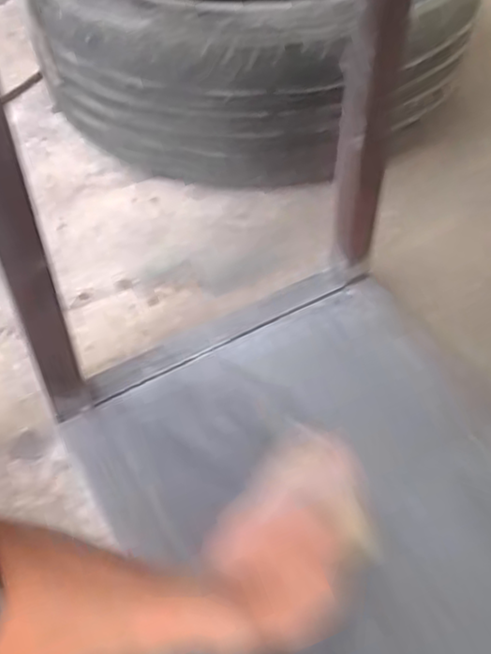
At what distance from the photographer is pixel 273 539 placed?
21.14 inches

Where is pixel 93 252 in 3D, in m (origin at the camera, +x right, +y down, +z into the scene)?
(-0.175, -0.086, 0.822)

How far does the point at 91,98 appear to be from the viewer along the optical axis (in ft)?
2.78

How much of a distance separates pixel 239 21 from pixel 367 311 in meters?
0.33

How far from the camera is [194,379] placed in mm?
664

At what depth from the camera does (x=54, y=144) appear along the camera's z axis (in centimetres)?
94.7

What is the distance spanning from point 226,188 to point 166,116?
11.6 cm

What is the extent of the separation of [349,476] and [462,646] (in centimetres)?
14.3

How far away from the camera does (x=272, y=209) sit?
85.6 cm

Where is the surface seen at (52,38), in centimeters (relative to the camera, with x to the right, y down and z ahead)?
(-22.7, -34.0, 83.0)

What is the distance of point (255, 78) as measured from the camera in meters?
0.75

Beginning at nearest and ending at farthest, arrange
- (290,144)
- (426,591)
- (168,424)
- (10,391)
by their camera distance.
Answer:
(426,591) < (168,424) < (10,391) < (290,144)

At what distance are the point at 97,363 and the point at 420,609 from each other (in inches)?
14.55

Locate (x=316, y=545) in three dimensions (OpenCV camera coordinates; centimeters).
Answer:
(5.1, 15.8, 53.1)

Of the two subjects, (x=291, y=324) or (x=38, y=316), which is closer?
(x=38, y=316)

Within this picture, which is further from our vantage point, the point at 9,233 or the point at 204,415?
the point at 204,415

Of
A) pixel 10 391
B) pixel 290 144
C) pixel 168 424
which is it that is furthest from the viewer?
pixel 290 144

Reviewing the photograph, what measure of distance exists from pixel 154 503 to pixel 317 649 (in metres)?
0.16

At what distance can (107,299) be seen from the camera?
0.77 m

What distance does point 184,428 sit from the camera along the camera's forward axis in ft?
2.04

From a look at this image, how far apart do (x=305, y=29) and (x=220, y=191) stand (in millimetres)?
220

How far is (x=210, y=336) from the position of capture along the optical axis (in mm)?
703

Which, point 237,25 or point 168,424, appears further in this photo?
point 237,25
